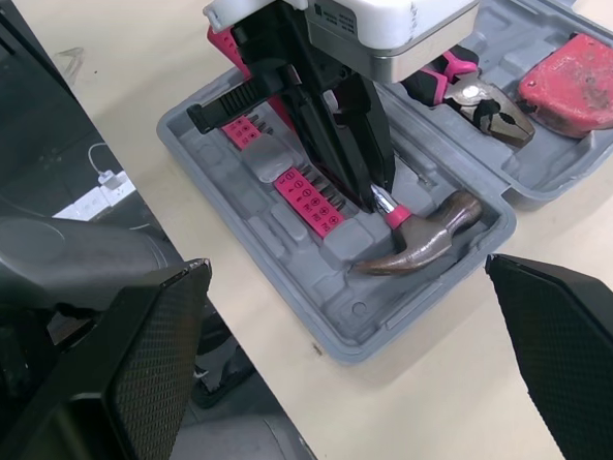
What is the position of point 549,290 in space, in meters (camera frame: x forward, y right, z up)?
(0.074, 0.045, -0.011)

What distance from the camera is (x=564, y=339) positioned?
0.070 m

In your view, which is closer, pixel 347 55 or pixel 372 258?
pixel 347 55

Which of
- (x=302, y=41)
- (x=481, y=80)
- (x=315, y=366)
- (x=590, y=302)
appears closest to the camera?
(x=590, y=302)

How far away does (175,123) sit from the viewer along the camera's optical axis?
0.269m

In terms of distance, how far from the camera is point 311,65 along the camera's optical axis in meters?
0.156

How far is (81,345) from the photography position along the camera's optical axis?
6.3 cm

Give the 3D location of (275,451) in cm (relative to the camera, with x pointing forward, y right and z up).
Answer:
(32.8, -2.5, -17.8)

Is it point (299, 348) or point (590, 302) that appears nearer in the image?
point (590, 302)

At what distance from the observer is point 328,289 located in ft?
0.707

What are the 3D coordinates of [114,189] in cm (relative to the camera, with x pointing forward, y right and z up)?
(112.5, -52.9, 11.1)

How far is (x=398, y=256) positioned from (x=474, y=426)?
0.275 feet

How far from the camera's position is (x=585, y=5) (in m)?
0.272

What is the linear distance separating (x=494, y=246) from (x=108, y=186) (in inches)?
44.90

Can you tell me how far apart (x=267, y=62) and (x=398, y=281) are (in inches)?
4.84

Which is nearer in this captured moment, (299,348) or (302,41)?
(302,41)

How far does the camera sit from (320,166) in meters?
0.205

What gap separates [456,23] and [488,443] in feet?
0.562

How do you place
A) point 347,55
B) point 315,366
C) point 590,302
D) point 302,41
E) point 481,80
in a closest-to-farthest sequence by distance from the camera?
1. point 590,302
2. point 347,55
3. point 302,41
4. point 315,366
5. point 481,80

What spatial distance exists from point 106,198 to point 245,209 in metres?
1.011

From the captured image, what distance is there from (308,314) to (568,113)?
0.178 metres

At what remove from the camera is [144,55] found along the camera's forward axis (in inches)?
12.84

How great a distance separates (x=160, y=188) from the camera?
0.266m
